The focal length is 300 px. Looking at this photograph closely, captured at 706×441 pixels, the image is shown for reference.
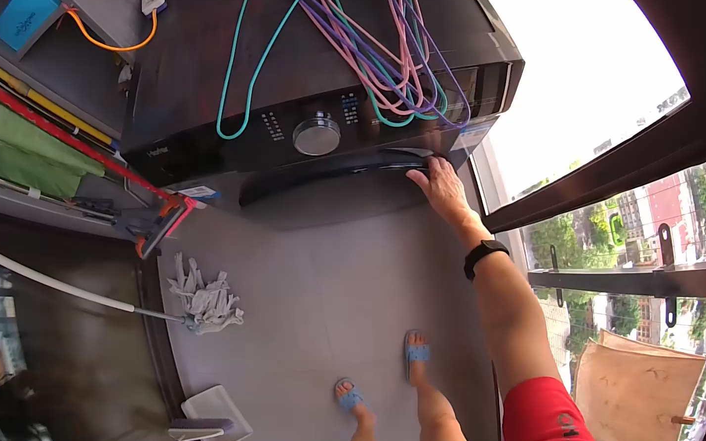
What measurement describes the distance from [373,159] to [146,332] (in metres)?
1.30

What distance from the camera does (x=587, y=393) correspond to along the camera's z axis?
1.577 feet

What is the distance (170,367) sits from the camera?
3.678 ft

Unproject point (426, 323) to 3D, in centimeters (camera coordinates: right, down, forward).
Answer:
(27.0, 38.5, 106.6)

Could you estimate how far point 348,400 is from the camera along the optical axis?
41.83 inches

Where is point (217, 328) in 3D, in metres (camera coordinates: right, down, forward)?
(-0.541, 0.439, 1.081)

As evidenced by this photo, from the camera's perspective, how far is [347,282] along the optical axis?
1081mm

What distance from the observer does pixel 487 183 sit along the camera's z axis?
0.82 m

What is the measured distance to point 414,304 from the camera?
3.500 ft

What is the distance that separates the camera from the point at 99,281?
0.95 metres

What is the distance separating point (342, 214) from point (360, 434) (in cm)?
78.6

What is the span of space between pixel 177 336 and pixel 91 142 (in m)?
1.01

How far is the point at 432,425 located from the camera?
0.65 metres

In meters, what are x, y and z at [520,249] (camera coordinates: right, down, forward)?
(0.513, 0.094, 0.830)

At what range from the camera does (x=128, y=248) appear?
1.09 metres
